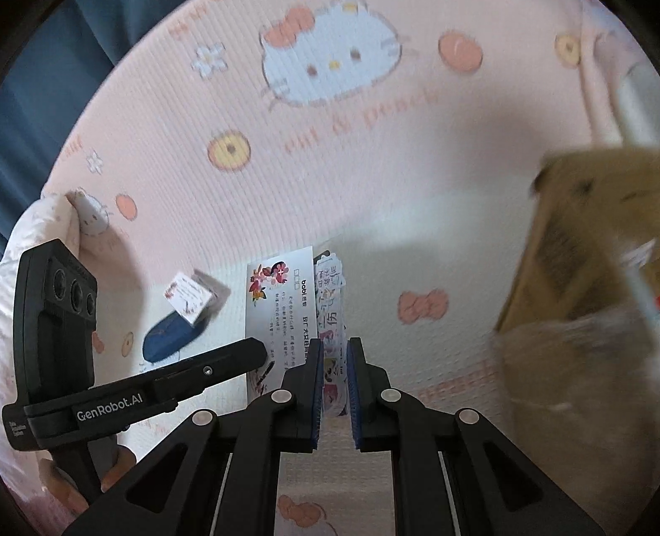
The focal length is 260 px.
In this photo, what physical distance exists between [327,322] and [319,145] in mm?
265

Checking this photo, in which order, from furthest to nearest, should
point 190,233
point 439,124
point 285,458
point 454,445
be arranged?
point 190,233, point 439,124, point 285,458, point 454,445

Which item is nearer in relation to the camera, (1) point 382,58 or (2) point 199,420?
(2) point 199,420

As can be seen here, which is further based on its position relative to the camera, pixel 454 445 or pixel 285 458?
pixel 285 458

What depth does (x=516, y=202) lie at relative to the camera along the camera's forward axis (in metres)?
0.271

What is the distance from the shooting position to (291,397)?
0.075 m

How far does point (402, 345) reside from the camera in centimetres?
23.7

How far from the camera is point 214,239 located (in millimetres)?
404

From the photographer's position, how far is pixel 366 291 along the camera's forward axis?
0.915 ft

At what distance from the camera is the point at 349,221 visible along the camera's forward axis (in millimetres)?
351

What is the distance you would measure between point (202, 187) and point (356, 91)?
26.7cm

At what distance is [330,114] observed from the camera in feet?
0.959

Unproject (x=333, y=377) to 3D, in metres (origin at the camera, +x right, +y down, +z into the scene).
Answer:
(0.002, 0.057, 0.125)

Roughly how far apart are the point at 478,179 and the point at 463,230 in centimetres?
9.8

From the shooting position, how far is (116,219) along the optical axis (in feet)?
1.275

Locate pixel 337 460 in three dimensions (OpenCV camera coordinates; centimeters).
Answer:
(0.7, 18.0, 19.3)

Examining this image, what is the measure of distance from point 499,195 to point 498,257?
0.335ft

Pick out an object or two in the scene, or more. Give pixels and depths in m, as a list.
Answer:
- dark blue oval fabric pouch (174, 337): 0.333 m
- sticker sheet (331, 297): 0.140 m
